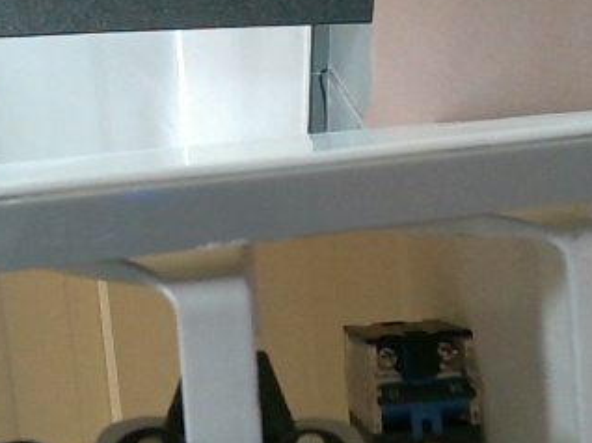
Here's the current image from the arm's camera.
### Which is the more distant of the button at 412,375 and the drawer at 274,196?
The button is farther.

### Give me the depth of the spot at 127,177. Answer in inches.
Depth: 4.2 in.

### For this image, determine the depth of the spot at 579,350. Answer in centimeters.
About 12.8 cm.

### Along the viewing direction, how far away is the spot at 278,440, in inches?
Somewhere near 5.0 in.

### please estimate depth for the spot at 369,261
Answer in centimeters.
Depth: 23.1 cm.

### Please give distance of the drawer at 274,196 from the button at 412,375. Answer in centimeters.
Roughly 10.8 cm in a straight line.

